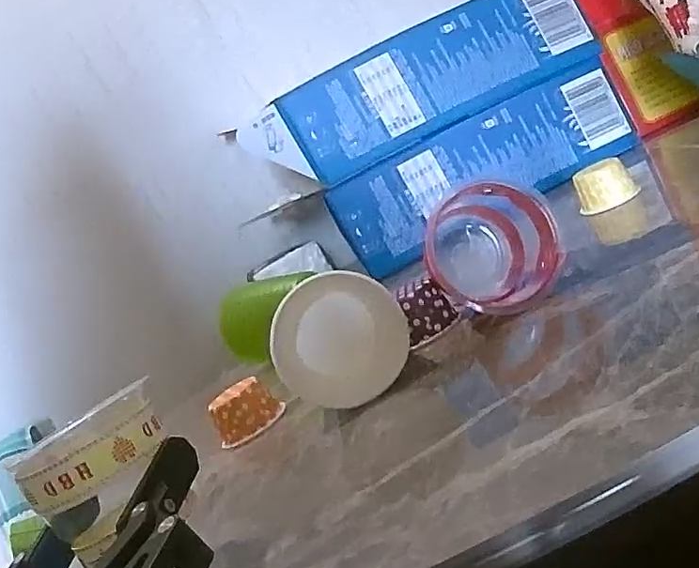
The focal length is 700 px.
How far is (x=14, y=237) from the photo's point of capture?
3.121ft

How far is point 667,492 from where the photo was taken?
159mm

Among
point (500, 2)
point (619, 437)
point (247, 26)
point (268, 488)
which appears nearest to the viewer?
point (619, 437)

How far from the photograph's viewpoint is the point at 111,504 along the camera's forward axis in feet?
0.79

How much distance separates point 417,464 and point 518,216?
0.557ft

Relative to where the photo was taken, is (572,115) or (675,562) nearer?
(675,562)

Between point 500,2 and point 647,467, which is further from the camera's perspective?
point 500,2

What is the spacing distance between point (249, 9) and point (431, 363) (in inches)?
27.96

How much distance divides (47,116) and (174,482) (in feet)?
2.73

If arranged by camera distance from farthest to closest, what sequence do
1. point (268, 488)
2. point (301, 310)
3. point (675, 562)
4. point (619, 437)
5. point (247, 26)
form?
point (247, 26) → point (301, 310) → point (268, 488) → point (619, 437) → point (675, 562)

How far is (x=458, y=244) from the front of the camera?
370 millimetres

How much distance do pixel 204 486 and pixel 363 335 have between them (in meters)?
0.13

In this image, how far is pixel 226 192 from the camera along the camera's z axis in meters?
0.94

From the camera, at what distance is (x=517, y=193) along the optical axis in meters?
0.37

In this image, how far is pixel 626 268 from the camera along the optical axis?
340 millimetres

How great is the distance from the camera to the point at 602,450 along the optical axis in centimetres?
19.9

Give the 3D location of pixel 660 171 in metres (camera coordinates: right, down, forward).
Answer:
(0.239, -0.097, 0.509)

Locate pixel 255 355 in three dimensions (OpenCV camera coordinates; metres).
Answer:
(-0.080, 0.059, 0.592)

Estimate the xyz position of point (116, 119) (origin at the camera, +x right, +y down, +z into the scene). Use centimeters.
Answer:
(-32.2, -23.9, 92.8)

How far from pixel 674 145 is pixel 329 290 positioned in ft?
1.30

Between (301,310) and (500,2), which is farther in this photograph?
(500,2)

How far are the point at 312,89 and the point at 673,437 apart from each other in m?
0.54

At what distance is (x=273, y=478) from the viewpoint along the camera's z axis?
33.5cm
